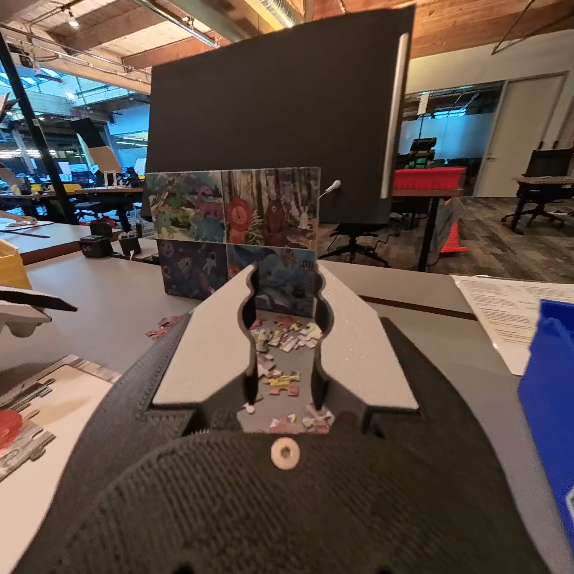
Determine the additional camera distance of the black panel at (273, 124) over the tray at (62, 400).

around 11.8 cm

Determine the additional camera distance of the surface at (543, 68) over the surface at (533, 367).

around 417.1 cm

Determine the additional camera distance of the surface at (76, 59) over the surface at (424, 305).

around 435.4 cm

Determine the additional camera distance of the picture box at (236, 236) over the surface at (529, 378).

around 16.2 cm

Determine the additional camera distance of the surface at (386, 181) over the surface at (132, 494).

around 29.1 cm

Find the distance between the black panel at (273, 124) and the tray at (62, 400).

around 45.6 cm

